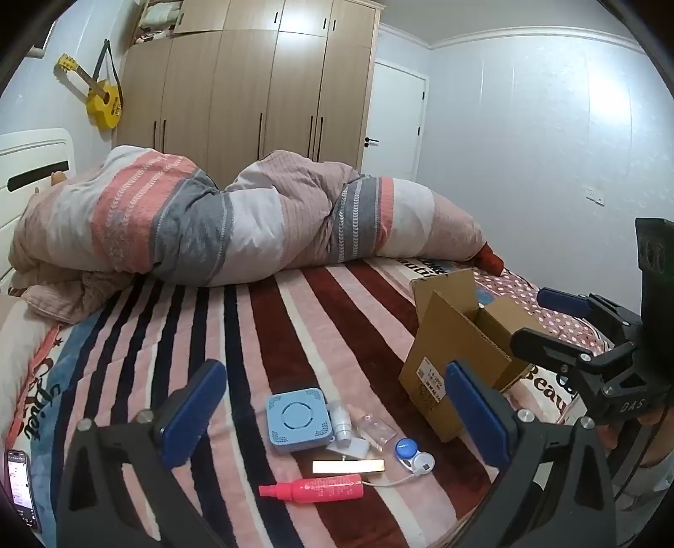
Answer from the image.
Between the pink bottle located at (314, 488) and pixel (304, 372), how far is it? Answer in a sentence.
A straight line from pixel (304, 372) to the pink bottle located at (314, 488) would be 20.1 cm long.

Between the soft blanket located at (295, 321) and pixel (266, 430), how far is it? Answer in a sentence.
A straight line from pixel (266, 430) to the soft blanket located at (295, 321) would be 25.5 cm long.

Between pixel (531, 200) and pixel (353, 502), how far is it? Answer in a sentence.
A straight line from pixel (353, 502) to pixel (531, 200) would be 228.0 cm long.

Between pixel (465, 365) and pixel (307, 69), how far is it? Answer in a sentence.
A straight line from pixel (307, 69) to pixel (465, 365) would be 226.0 cm long.

Order the pink bottle located at (314, 488) and the soft blanket located at (295, 321) by distance to the camera: which is closest? Answer in a sentence.
From the camera's viewpoint, the closer of the pink bottle located at (314, 488) and the soft blanket located at (295, 321) is the pink bottle.

Looking at this photo, what's the depth of pixel (304, 372)? Tell me briefly.
Pixel (304, 372) lies at roughly 40.1 cm from the camera.

What's the front-to-back distance from pixel (465, 365) to pixel (347, 104), relative to the camera? Tell me briefly.
The range offset of pixel (347, 104) beyond pixel (465, 365) is 169.3 cm.

